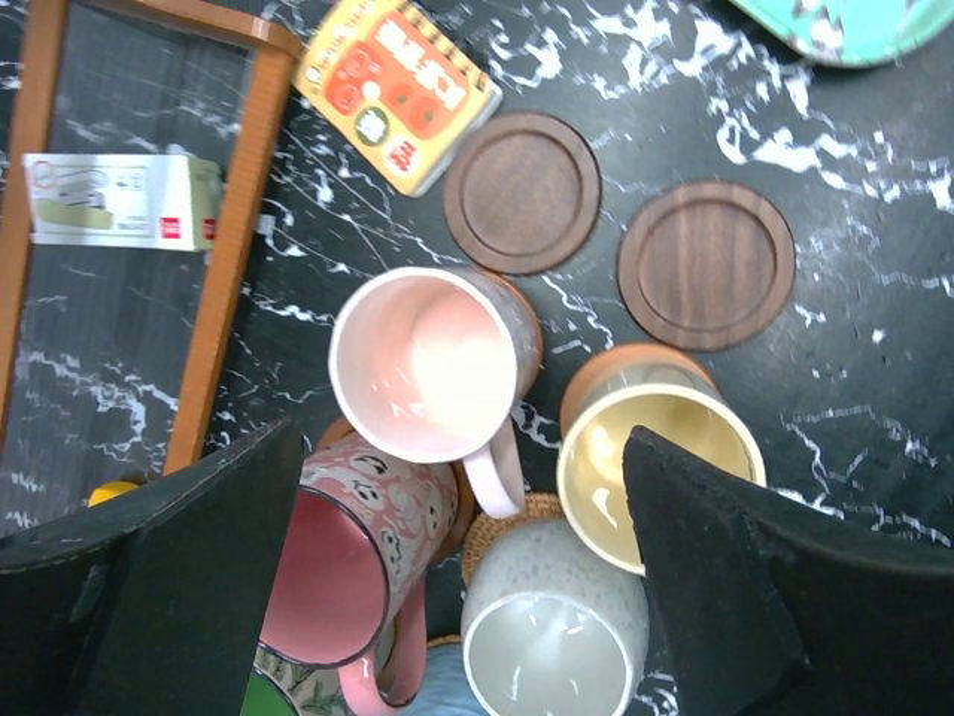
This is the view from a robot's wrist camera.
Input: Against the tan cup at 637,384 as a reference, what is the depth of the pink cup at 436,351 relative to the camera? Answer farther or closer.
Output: Farther
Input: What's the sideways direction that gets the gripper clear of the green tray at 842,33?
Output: Left
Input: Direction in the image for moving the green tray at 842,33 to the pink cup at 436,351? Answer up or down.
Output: Down
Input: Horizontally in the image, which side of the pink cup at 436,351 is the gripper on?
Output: Right
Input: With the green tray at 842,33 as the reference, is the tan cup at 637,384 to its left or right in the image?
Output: Left
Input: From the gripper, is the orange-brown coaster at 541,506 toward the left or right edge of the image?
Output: Right
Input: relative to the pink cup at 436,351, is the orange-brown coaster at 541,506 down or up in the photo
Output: Down
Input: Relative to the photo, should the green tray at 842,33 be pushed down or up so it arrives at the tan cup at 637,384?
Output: Down
